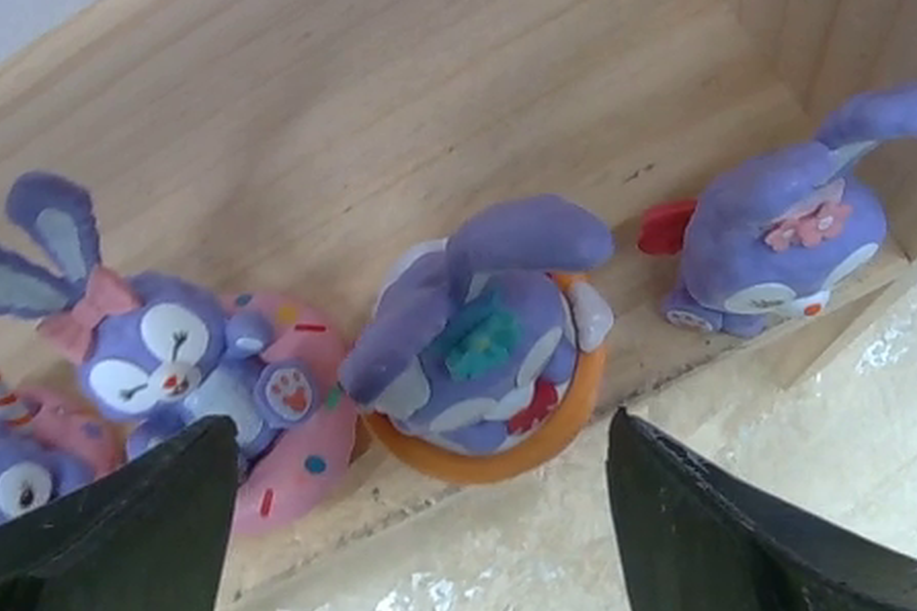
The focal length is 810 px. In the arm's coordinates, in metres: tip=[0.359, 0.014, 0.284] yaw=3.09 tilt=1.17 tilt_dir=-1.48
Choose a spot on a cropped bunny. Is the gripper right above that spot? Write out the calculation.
Cropped bunny: pixel (472, 343)
Spot straight below the gripper: (419, 433)
Gap right in the picture ≈ 0.017 m
Gap up in the picture ≈ 0.010 m
Picture right, in the arm's axes = (cos(yaw), sin(yaw)) = (cos(3.09), sin(3.09)) = (-0.999, 0.052)
Picture up, in the arm's axes = (-sin(yaw), cos(yaw)) = (-0.052, -0.999)
Move = gap right × picture right + gap up × picture up = 0.017 × (-0.999, 0.052) + 0.010 × (-0.052, -0.999) = (-0.018, -0.009) m
New position = tip + move = (0.359, 0.014) + (-0.018, -0.009) = (0.341, 0.005) m
Distance to move = √((-0.018)² + (-0.009)²) = 0.02012 m
Lined up (within 0.02 m)? 0.02012 ≥ 0.02, so no
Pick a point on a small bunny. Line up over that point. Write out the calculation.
Small bunny: pixel (167, 359)
Spot straight below the gripper: (419, 433)
Gap right in the picture ≈ -0.063 m
Gap up in the picture ≈ 0.020 m
Picture right, in the arm's axes = (cos(yaw), sin(yaw)) = (cos(3.09), sin(3.09)) = (-0.999, 0.052)
Picture up, in the arm's axes = (-sin(yaw), cos(yaw)) = (-0.052, -0.999)
Move = gap right × picture right + gap up × picture up = -0.063 × (-0.999, 0.052) + 0.020 × (-0.052, -0.999) = (0.062, -0.023) m
New position = tip + move = (0.359, 0.014) + (0.062, -0.023) = (0.421, -0.009) m
Distance to move = √(0.062² + (-0.023)²) = 0.066 m
Lined up to begin with (within 0.02 m)? 0.066 ≥ 0.02, so no
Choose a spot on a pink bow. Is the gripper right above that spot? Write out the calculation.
Pink bow: pixel (107, 298)
Spot straight below the gripper: (419, 433)
Gap right in the picture ≈ -0.070 m
Gap up in the picture ≈ 0.031 m
Picture right, in the arm's axes = (cos(yaw), sin(yaw)) = (cos(3.09), sin(3.09)) = (-0.999, 0.052)
Picture up, in the arm's axes = (-sin(yaw), cos(yaw)) = (-0.052, -0.999)
Move = gap right × picture right + gap up × picture up = -0.070 × (-0.999, 0.052) + 0.031 × (-0.052, -0.999) = (0.068, -0.035) m
New position = tip + move = (0.359, 0.014) + (0.068, -0.035) = (0.427, -0.021) m
Distance to move = √(0.068² + (-0.035)²) = 0.076 m
Lined up (within 0.02 m)? 0.076 ≥ 0.02, so no
